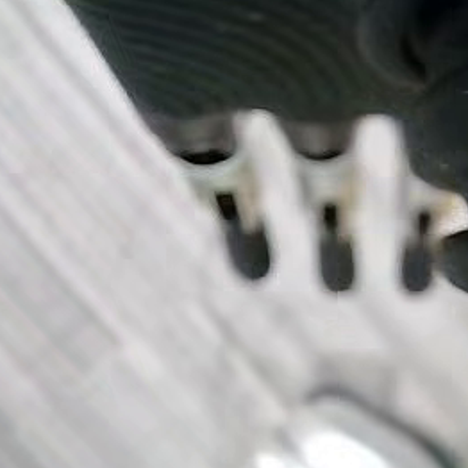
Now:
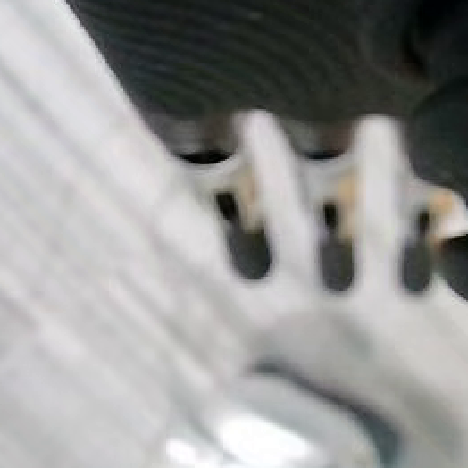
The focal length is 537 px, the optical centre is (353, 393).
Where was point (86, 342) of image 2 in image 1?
[164, 360]
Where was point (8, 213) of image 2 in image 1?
[103, 239]
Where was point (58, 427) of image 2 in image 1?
[132, 440]
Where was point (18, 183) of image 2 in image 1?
[114, 212]
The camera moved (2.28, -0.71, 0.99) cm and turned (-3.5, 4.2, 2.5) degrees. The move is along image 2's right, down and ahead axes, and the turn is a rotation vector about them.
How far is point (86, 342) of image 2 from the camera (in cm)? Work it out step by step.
Match in image 1: (164, 360)
Lens distortion: small
Corrected for the turn = (164, 360) rotated by (3.5, -4.2, -2.5) degrees = (115, 335)
Parallax in x = 115 - 86 = 29 px
Pixels from centre = 115 - 353 = -238 px
Depth = (focal length * move right - pixels from centre * move ahead) / parallax = (537 * 2.28 - (-238) * 0.99) / 29 = (1224.36 - (-235.62)) / 29 = 1459.98 / 29 = 50.3 cm
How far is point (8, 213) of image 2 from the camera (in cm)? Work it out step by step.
Match in image 1: (103, 239)
Lens distortion: small
Corrected for the turn = (103, 239) rotated by (3.5, -4.2, -2.5) degrees = (40, 209)
Parallax in x = 40 - 8 = 32 px
Pixels from centre = 40 - 353 = -313 px
Depth = (focal length * move right - pixels from centre * move ahead) / parallax = (537 * 2.28 - (-313) * 0.99) / 32 = (1224.36 - (-309.87)) / 32 = 1534.23 / 32 = 47.9 cm
